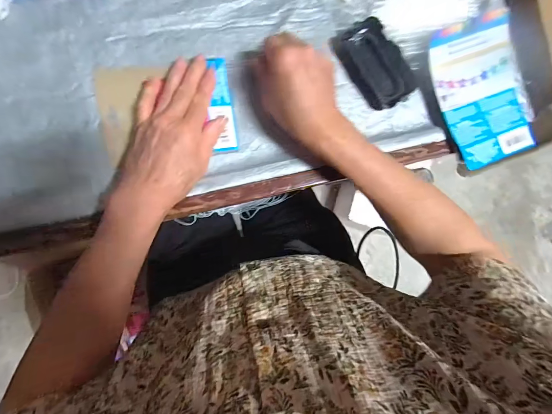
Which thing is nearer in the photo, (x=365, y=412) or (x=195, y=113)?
(x=365, y=412)

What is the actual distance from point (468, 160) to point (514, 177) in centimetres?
115.9

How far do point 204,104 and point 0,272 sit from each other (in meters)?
1.065

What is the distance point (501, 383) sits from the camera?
0.690 ft

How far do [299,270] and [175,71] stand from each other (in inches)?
10.86

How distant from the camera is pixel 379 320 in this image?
0.869 feet

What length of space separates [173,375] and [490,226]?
1.513 m

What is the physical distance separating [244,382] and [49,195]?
29.5 cm

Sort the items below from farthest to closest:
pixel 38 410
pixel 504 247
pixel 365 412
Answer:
pixel 504 247
pixel 38 410
pixel 365 412

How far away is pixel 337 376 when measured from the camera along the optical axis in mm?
219

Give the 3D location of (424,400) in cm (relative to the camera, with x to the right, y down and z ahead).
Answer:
(10.3, 13.4, 20.2)

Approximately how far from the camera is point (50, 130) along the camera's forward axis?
32.6 cm

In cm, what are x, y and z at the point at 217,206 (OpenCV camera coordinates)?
(-7.0, 0.0, 34.3)

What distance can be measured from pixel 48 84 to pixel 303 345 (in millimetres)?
390

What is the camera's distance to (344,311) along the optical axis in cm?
28.2

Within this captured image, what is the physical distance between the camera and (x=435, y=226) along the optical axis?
317mm

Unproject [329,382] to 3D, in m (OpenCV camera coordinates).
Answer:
(0.040, 0.133, 0.218)

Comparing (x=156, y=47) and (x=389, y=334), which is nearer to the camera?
(x=389, y=334)

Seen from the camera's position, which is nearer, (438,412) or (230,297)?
(438,412)

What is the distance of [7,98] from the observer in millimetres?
319

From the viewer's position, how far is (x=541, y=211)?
4.262ft

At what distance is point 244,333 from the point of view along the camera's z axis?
0.896 ft

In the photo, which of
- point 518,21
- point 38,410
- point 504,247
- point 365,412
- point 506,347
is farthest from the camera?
point 504,247
